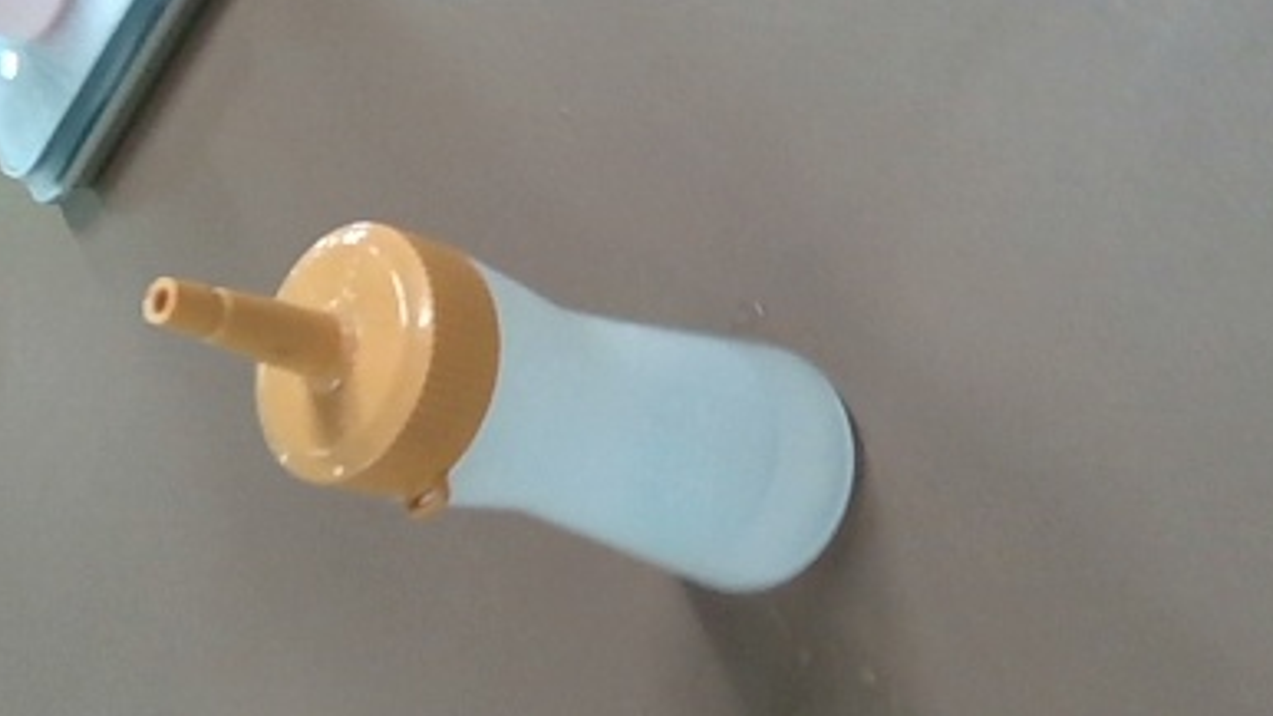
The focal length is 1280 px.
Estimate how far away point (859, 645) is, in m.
0.338
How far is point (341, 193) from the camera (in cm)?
51.7
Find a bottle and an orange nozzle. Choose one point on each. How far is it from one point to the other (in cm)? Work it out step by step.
Bottle: at (423, 384), depth ~ 23.5 cm
Orange nozzle: at (285, 334), depth ~ 23.8 cm
Offset across the image ~ 2.8 cm
Depth offset = 23.8 - 23.5 = 0.3 cm
Straight-line distance = sqrt(offset across the image**2 + depth offset**2) = sqrt(2.8**2 + 0.3**2) = 2.8 cm
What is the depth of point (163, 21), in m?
0.595
